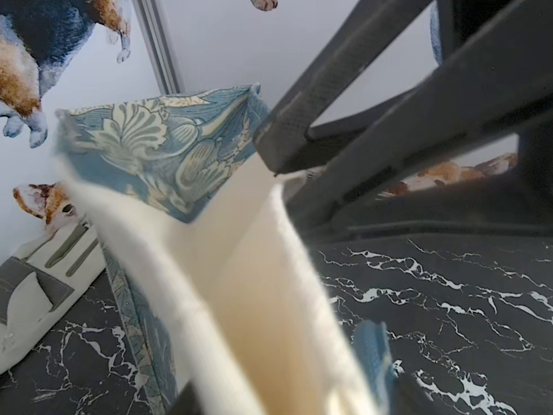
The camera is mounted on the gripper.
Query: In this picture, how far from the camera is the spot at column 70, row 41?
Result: 22.4 in
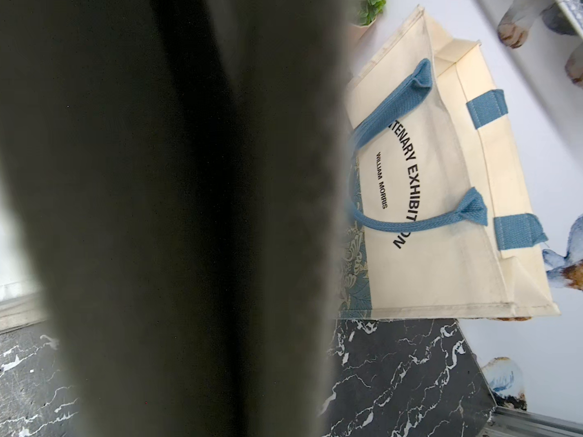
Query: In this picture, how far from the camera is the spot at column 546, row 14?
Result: 16.6 in
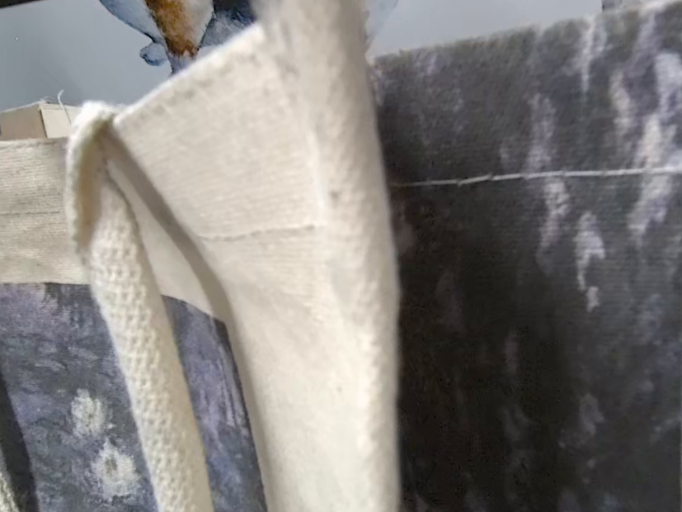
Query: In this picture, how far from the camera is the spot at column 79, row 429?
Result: 6.7 in
